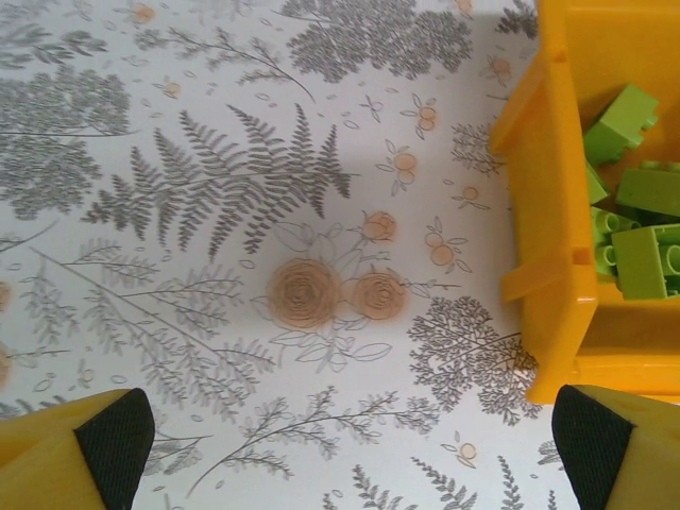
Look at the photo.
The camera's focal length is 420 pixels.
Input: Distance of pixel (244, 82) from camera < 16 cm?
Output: nope
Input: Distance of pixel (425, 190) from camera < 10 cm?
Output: nope
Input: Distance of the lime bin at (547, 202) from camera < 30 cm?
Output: yep
